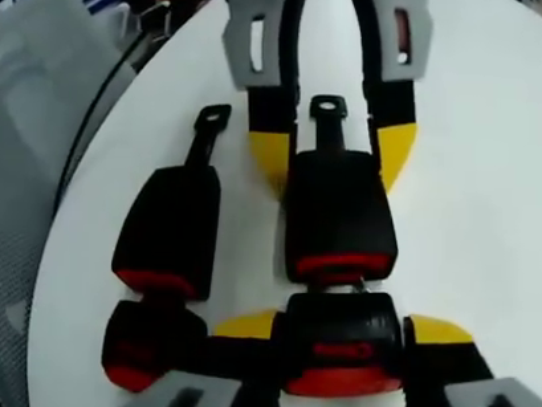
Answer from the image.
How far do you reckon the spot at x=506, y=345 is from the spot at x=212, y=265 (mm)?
170

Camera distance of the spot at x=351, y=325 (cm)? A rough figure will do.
10

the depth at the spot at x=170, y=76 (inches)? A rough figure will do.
11

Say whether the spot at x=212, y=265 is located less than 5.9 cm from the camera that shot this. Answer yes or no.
no

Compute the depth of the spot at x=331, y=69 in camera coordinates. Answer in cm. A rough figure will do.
25

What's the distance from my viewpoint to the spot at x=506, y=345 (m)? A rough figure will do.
0.10

